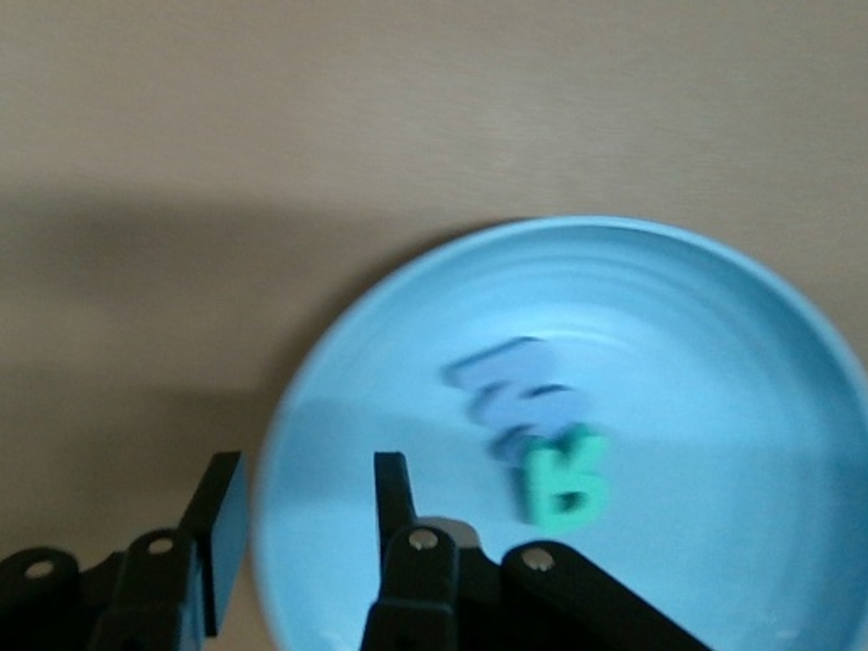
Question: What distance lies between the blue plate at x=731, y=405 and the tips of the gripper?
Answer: 5.8 inches

